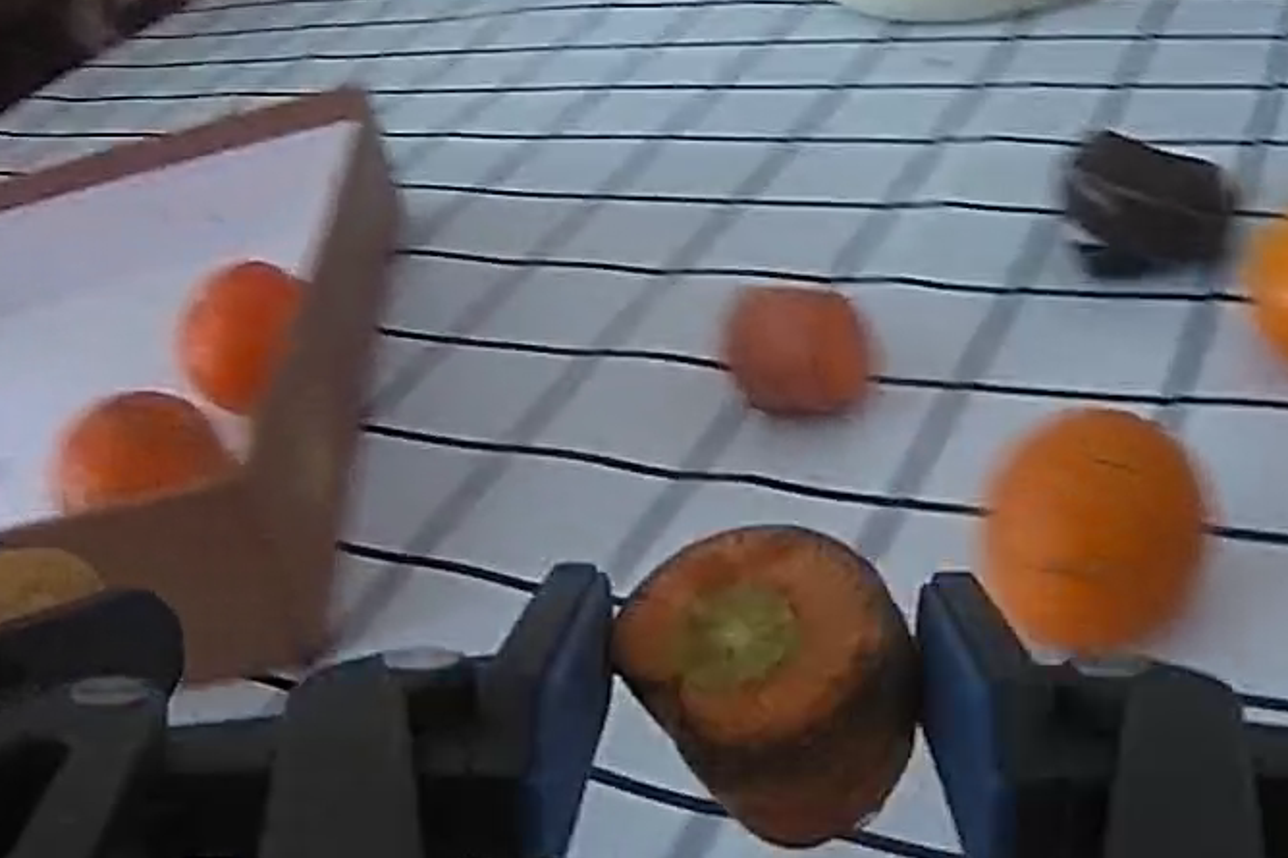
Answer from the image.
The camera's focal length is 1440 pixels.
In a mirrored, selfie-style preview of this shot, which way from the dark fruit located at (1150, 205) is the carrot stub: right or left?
right

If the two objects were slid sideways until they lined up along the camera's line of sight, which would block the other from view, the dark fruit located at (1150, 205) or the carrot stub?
the carrot stub

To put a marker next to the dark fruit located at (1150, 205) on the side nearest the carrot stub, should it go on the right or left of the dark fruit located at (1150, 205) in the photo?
left

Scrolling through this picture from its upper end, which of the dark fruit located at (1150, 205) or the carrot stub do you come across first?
the dark fruit

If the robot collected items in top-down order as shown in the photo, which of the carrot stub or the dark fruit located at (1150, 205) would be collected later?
the carrot stub

